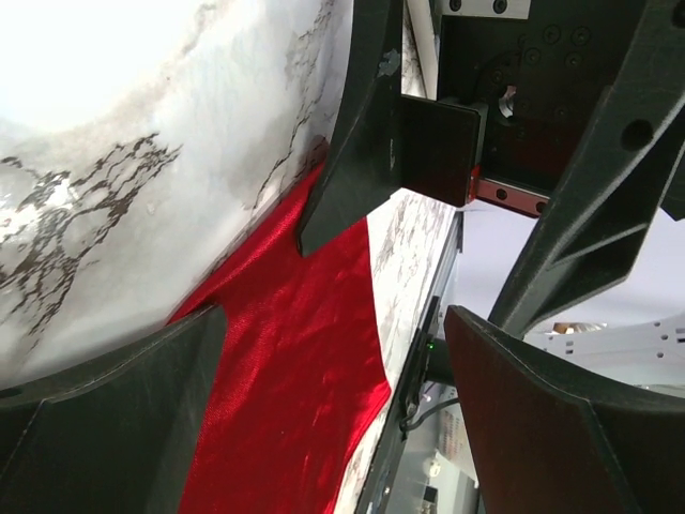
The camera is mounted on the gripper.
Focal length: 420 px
Tell me how far into the scene the spot at pixel (2, 145) sits, measured from the camera.
=> It's roughly 84 mm from the lens.
Tell me how far into the scene the black rail located at (424, 352) sits, measured from the camera.
=> It's roughly 572 mm from the lens.
Tell me how far into the scene the napkin located at (289, 364) sits, measured from the camera.
=> It's roughly 213 mm from the lens.
Tell me how far into the scene the spot at pixel (123, 189) sits, measured from the camera.
=> It's roughly 111 mm from the lens.
